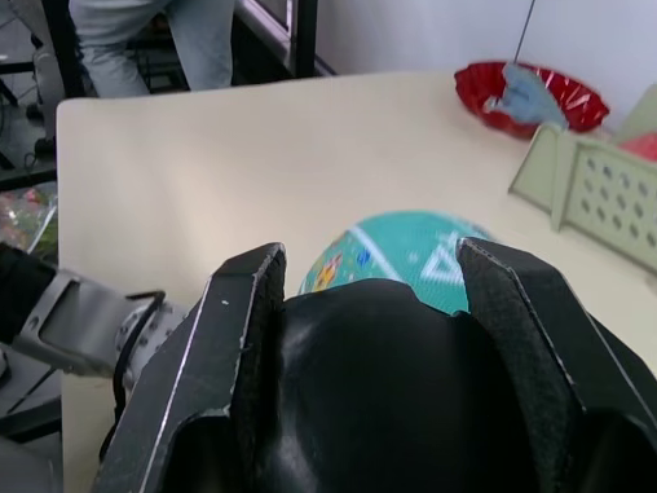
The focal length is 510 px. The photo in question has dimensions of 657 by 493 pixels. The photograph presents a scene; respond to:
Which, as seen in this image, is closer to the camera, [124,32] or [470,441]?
[470,441]

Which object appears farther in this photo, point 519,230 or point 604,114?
point 604,114

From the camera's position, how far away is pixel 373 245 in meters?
0.308

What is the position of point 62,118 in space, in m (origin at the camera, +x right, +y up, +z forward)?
(-0.387, 0.186, 0.707)

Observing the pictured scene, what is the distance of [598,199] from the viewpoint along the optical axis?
0.526 m

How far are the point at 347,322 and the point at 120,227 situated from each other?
0.515 m

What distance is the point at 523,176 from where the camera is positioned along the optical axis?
592mm

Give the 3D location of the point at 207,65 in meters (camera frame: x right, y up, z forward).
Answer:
(-0.337, 0.503, 1.357)

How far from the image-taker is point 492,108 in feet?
2.465

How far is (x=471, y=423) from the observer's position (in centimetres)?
6.8

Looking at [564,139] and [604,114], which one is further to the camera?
[604,114]

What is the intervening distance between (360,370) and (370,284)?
0.062 feet

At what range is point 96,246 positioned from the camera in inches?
20.18

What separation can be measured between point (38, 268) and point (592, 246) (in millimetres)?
536

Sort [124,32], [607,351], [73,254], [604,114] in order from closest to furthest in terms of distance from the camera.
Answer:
1. [607,351]
2. [73,254]
3. [604,114]
4. [124,32]

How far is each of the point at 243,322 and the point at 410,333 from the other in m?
0.026

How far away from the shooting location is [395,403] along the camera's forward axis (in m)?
0.068

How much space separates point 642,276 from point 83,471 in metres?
0.541

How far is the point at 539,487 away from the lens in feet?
0.215

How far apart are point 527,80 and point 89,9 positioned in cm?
105.1

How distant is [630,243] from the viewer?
1.690 feet

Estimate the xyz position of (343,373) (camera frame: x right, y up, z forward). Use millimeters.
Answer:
(2, -17, 70)

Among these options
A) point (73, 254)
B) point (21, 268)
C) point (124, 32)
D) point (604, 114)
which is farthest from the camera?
point (124, 32)
